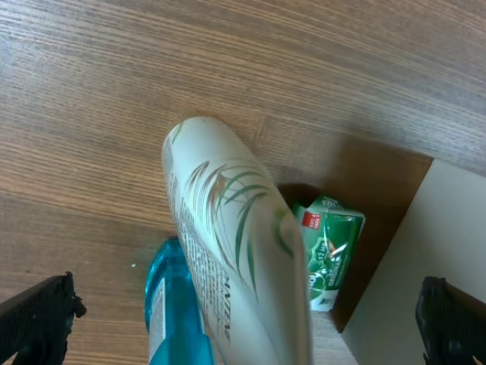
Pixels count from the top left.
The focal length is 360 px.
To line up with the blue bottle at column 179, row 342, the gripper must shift left.
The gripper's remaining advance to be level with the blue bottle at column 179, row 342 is 2.1 inches.
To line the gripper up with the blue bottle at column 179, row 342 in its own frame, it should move 1.3 inches to the left and 3.4 inches down.
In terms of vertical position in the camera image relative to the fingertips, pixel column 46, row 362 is further down.
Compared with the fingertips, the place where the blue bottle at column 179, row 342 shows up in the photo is lower.
